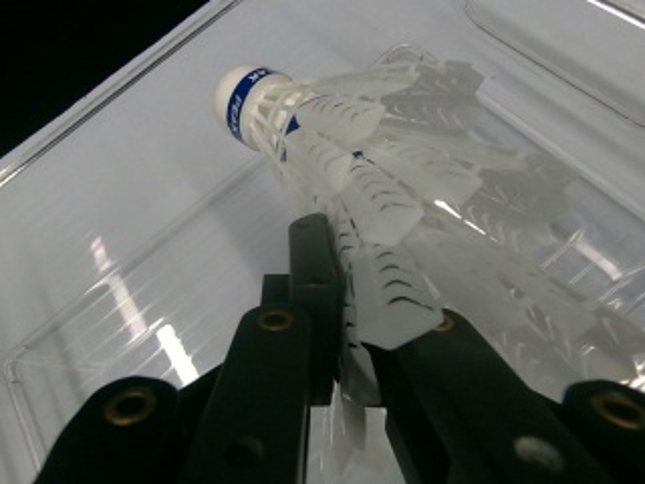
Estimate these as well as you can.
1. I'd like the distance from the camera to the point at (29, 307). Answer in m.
about 0.210 m
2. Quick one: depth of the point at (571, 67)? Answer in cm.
about 20.0 cm
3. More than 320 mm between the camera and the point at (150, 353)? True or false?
false
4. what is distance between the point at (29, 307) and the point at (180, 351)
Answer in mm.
about 91 mm
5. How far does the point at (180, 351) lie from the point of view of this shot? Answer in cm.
about 18.5 cm
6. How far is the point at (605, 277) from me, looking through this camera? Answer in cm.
about 16.5 cm
